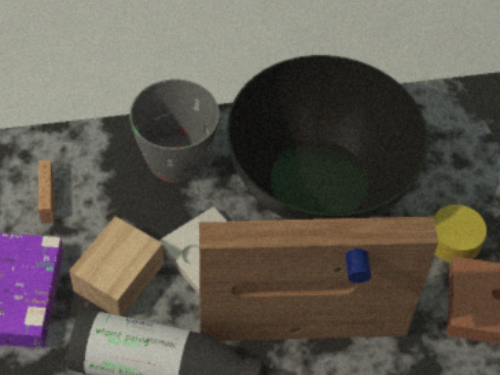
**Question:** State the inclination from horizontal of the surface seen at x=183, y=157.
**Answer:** Approximately 82 deg.

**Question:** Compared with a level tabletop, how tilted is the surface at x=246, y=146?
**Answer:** Approximately 58 deg.

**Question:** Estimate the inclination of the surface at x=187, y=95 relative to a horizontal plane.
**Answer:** Approximately 81 deg.

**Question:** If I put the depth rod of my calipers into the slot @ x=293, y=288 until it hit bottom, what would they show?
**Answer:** Approximately 0.6 centimeters.

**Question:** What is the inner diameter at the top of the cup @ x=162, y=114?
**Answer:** Approximately 7.9 centimeters.

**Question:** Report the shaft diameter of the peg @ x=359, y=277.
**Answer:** Approximately 1.7 centimeters.

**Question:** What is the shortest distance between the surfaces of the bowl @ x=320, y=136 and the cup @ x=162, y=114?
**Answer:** Approximately 1.0 centimeters.

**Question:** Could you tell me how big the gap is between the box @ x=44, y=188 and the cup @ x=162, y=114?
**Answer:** Approximately 8.4 centimeters.

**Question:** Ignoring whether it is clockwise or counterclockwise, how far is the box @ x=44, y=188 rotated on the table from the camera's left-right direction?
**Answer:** Approximately 83 deg.

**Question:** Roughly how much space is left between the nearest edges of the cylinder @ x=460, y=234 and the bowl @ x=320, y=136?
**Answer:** Approximately 3.8 centimeters.

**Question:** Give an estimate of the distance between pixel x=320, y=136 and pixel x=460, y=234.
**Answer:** Approximately 17.0 centimeters.

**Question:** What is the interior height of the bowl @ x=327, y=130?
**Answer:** Approximately 7.8 centimeters.

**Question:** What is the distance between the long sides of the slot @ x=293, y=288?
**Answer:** Approximately 2.4 centimeters.

